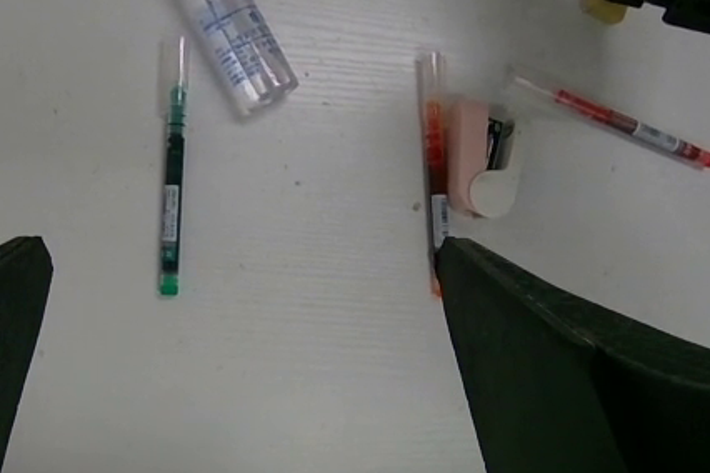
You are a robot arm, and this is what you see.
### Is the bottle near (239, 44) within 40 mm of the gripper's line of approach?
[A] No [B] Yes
[A]

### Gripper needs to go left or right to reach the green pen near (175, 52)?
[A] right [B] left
[B]

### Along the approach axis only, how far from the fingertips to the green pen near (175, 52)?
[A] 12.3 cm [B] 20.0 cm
[B]

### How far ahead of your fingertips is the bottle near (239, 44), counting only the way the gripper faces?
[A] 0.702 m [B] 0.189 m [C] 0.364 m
[B]

